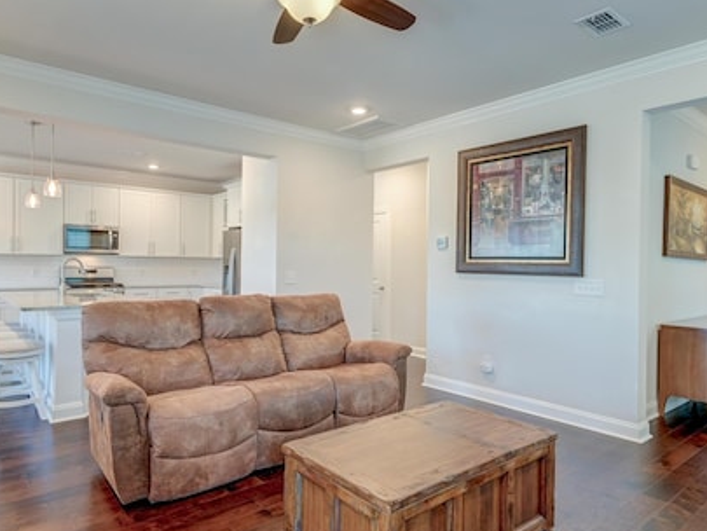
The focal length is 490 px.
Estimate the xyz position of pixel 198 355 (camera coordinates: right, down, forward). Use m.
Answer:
(-1.01, 0.58, 3.13)

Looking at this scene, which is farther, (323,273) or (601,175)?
(323,273)

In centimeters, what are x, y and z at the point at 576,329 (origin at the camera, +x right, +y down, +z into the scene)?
(169, 48, 387)

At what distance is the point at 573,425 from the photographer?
3.85 meters

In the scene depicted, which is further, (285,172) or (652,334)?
(285,172)

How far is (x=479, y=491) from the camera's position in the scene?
1988 millimetres

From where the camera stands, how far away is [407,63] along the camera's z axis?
3.43 metres

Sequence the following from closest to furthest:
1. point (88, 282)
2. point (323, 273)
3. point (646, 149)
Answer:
point (646, 149)
point (323, 273)
point (88, 282)

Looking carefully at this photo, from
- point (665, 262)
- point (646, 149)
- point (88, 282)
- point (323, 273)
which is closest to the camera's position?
point (646, 149)

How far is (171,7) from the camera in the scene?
2.64 metres

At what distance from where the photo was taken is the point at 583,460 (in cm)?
319

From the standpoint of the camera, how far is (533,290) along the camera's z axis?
414 centimetres

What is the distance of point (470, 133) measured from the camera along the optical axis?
455 centimetres

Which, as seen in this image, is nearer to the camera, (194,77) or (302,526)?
(302,526)

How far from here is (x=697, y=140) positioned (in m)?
4.71

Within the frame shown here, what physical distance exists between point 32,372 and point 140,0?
3161mm

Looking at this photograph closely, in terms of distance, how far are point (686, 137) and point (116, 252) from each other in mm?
6878

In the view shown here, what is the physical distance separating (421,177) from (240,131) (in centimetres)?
275

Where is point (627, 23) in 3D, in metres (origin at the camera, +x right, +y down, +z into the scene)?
(1.56, -1.39, 2.90)

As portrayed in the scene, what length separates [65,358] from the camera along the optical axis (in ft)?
12.0

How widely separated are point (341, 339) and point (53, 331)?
2.19 metres

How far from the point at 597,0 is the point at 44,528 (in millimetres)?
3760

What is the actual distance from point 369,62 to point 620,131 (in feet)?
6.09
